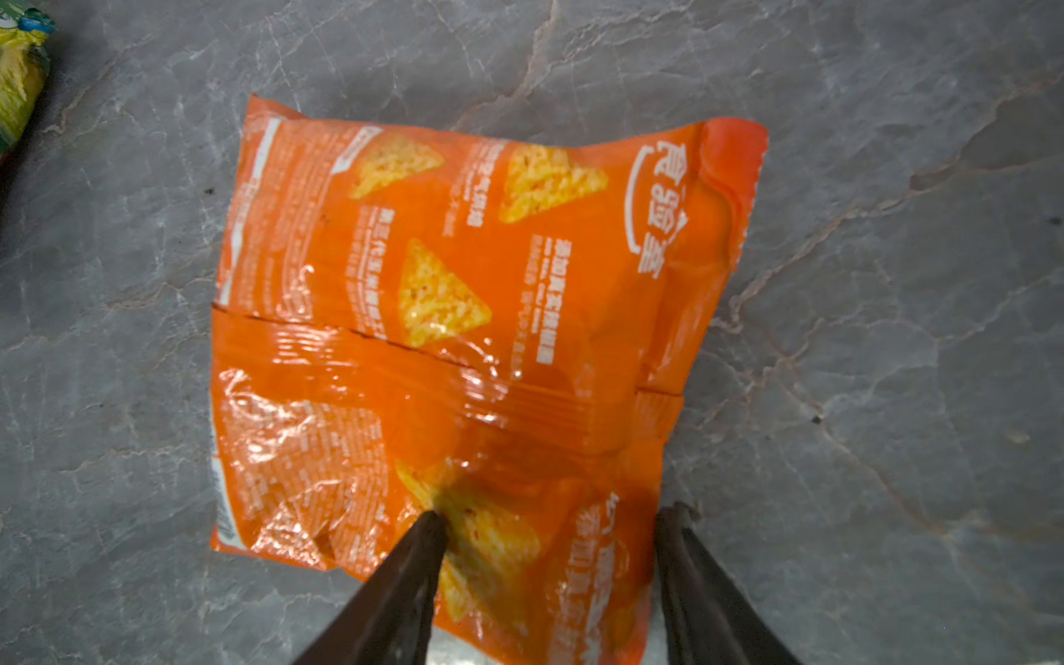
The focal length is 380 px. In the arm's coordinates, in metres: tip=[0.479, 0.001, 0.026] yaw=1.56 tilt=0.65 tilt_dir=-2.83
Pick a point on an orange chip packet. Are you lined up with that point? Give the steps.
Orange chip packet: pixel (460, 276)
Going straight down, the gripper lands at: (542, 533)
Offset right in the image ~ -0.011 m
Offset up in the image ~ 0.057 m
Image right, in the arm's axes = (cos(yaw), sin(yaw)) = (cos(1.56), sin(1.56)) = (0.011, 1.000)
Image up, in the arm's axes = (-sin(yaw), cos(yaw)) = (-1.000, 0.011)
Move = offset right * image right + offset up * image up = -0.011 * (0.011, 1.000) + 0.057 * (-1.000, 0.011) = (-0.057, -0.010) m
Target = tip + move = (0.479, 0.001) + (-0.057, -0.010) = (0.422, -0.009) m
Length of the move = sqrt((-0.057)**2 + (-0.010)**2) = 0.058 m
Lined up (within 0.02 m)? 0.058 >= 0.02, so no
